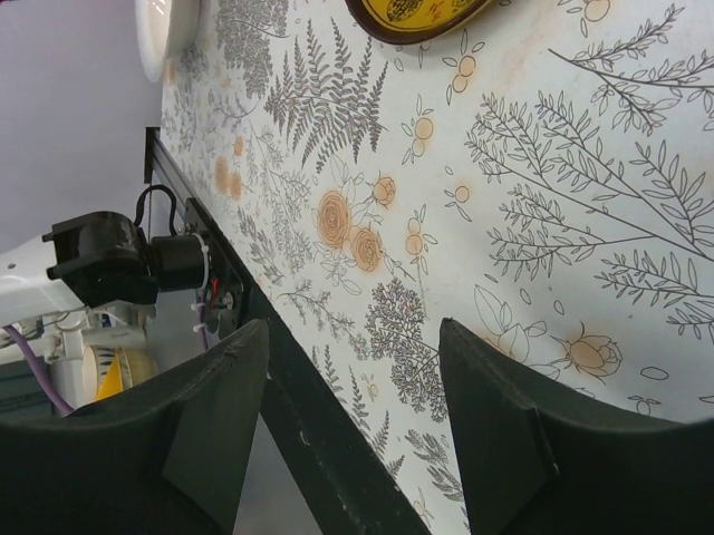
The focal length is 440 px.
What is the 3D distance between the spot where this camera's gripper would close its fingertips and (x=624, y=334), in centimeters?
9.9

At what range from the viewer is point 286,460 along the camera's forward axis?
0.399 m

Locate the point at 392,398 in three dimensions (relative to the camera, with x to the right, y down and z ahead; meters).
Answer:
(0.021, 0.077, 0.268)

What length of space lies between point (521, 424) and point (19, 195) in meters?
0.781

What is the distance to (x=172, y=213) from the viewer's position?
52.2 centimetres

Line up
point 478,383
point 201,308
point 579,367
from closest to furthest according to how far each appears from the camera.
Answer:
point 478,383, point 579,367, point 201,308

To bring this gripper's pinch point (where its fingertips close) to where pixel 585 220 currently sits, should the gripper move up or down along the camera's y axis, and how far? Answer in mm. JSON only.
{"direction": "up", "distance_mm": 39}

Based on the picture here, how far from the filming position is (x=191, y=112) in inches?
20.62

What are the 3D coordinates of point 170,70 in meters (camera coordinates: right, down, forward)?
(-0.251, -0.270, 0.582)

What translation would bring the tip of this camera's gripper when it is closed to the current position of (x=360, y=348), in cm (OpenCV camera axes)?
(0.4, 3.1, 14.0)

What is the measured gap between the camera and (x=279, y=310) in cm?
38.1

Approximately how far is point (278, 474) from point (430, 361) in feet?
0.841

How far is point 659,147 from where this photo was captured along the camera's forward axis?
0.143 metres

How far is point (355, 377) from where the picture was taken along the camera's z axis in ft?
0.976

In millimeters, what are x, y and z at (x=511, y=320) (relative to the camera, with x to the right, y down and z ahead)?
(69, 21, 195)

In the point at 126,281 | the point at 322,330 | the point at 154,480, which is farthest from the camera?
the point at 126,281

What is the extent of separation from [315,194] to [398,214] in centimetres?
9.0

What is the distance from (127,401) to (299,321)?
0.902ft

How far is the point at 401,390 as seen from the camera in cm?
26.1

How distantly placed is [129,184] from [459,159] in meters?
0.668

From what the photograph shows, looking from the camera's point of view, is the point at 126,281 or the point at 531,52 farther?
the point at 126,281

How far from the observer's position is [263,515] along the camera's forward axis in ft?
1.503

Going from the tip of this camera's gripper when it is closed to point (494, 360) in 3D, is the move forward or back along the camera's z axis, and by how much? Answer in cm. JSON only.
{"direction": "back", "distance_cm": 4.6}

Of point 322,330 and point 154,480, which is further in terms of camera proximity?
point 322,330

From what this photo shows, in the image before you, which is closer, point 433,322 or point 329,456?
point 433,322

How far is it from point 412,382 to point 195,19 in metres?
0.452

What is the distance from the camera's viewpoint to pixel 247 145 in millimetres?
403
